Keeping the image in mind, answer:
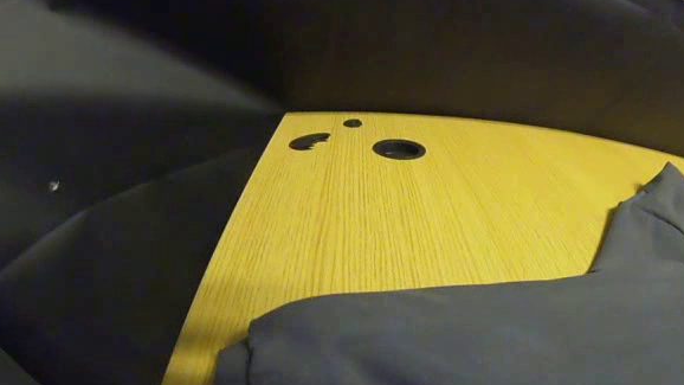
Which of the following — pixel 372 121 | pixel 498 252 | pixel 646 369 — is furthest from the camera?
pixel 372 121

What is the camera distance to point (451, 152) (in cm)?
40.6

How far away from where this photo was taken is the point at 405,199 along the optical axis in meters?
0.318

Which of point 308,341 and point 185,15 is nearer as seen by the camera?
point 308,341

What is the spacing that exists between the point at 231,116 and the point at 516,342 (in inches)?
17.16

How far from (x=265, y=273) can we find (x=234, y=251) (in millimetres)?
35

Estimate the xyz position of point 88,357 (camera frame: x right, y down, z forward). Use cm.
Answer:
(-30.4, 19.9, 33.2)

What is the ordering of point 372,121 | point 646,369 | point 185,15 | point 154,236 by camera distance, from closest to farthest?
point 646,369
point 185,15
point 154,236
point 372,121

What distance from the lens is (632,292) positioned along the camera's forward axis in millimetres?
194

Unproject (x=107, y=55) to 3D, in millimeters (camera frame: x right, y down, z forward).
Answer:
(-257, -196, 347)

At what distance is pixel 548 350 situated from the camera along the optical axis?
15.6 centimetres

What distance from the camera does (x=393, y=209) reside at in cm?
30.5

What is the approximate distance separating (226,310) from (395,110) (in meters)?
0.395

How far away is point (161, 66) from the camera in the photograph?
0.394 metres

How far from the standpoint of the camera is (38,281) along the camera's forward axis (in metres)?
0.312

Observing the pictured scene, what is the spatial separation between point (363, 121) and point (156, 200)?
286mm

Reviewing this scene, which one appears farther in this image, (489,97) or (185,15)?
(489,97)

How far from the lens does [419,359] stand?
0.148 metres

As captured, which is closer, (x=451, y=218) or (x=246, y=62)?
(x=451, y=218)

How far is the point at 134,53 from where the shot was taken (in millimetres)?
367

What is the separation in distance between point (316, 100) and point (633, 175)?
0.431 meters

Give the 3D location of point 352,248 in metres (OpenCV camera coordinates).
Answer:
(0.007, 0.043, 0.258)

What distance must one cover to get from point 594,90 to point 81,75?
2.069 feet
